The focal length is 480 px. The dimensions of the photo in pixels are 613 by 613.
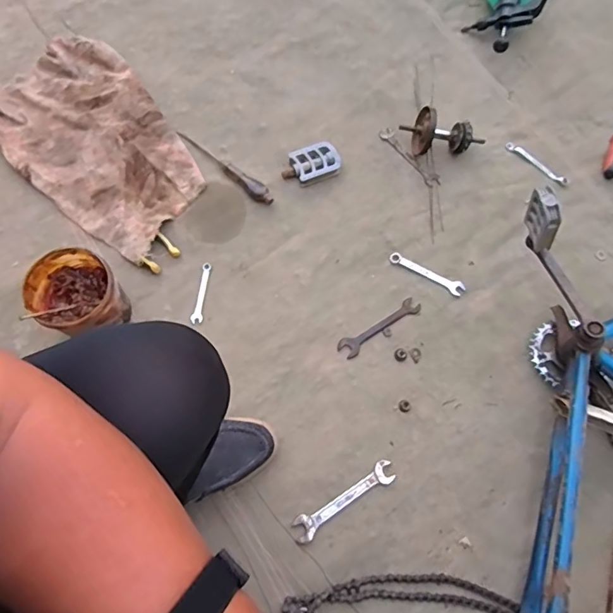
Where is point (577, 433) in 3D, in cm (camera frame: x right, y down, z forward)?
(38.4, 18.0, 67.5)

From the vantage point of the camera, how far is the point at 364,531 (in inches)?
28.29

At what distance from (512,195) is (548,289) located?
195 millimetres

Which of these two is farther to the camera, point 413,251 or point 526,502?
point 413,251

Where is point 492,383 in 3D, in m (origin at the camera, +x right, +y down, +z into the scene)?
(0.315, 0.130, 0.807)

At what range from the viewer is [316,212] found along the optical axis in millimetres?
908

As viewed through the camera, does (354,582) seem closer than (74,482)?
No

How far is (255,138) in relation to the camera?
95.0cm

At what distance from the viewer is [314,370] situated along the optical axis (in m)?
0.804

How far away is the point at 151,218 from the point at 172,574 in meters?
0.725

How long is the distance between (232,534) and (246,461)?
11.4cm

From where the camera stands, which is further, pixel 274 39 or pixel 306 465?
pixel 274 39

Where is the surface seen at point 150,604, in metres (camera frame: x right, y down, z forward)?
(-0.073, 0.139, 0.222)

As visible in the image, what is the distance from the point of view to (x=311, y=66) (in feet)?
3.334

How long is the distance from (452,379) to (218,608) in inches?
25.28

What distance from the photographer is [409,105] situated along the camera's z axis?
38.65 inches

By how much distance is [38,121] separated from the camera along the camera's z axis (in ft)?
3.026

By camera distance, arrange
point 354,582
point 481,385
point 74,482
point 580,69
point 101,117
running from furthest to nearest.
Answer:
1. point 580,69
2. point 101,117
3. point 481,385
4. point 354,582
5. point 74,482

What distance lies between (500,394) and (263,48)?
84.3cm

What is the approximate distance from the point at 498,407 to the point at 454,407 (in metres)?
0.076

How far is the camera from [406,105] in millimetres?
981

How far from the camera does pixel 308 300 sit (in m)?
0.844

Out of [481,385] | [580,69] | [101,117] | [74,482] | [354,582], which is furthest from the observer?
[580,69]
